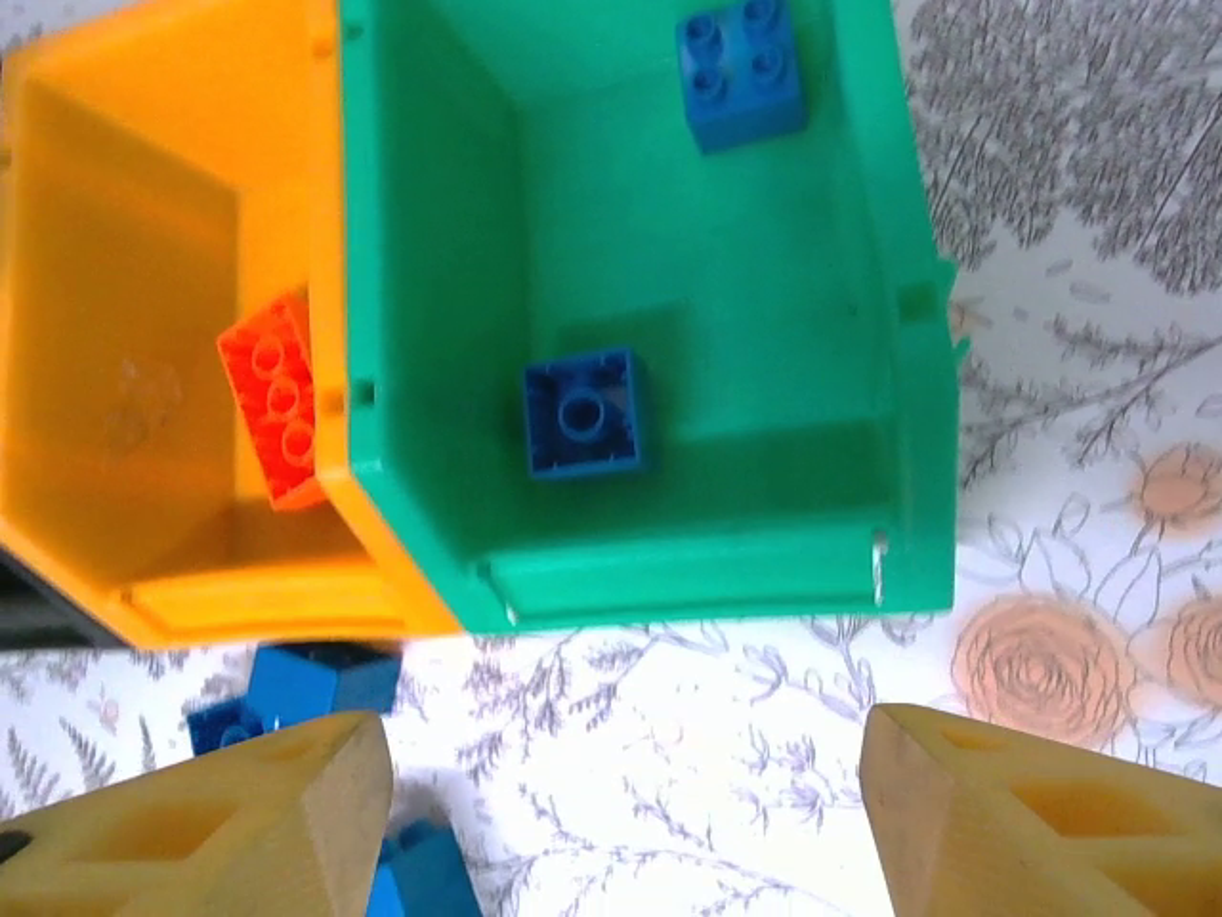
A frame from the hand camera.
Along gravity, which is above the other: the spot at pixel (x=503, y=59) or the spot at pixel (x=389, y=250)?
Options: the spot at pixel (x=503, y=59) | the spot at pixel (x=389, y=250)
the spot at pixel (x=389, y=250)

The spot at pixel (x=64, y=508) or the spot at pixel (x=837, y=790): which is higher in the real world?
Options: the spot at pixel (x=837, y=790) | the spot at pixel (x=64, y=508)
the spot at pixel (x=64, y=508)

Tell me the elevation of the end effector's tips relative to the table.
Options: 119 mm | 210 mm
119 mm

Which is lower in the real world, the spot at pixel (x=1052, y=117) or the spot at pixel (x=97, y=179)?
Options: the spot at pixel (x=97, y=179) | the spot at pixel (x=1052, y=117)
the spot at pixel (x=1052, y=117)

